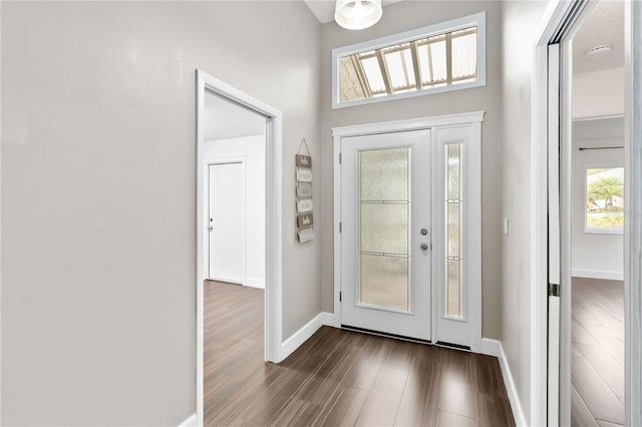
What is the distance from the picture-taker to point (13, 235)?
1.05 metres

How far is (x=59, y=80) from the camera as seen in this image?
3.80ft

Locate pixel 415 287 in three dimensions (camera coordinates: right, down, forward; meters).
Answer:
(0.92, 0.71, 2.95)

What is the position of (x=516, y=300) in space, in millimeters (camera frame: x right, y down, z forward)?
(1236, 550, 1936)

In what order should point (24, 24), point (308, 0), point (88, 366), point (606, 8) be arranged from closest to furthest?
point (24, 24) → point (88, 366) → point (606, 8) → point (308, 0)

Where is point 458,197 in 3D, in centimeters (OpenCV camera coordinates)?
(127, -14, 280)

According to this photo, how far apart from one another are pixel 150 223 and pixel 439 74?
9.13ft

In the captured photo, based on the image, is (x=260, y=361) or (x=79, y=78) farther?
(x=260, y=361)

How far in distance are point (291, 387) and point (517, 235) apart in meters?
1.85

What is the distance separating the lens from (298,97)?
114 inches

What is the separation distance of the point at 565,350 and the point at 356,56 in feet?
10.0

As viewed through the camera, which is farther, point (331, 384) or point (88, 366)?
point (331, 384)

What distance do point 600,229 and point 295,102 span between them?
3474mm

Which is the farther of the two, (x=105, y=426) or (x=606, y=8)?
(x=606, y=8)

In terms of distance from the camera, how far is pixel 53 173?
115 cm

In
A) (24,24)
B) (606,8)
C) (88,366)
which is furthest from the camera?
(606,8)

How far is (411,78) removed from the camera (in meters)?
3.03

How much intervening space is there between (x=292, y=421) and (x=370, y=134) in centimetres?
251

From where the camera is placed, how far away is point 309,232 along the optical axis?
3.03 m

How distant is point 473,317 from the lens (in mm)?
2723

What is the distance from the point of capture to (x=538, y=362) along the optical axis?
4.82 ft

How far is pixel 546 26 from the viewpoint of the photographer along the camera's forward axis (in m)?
1.32

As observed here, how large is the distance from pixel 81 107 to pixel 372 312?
2.80 m
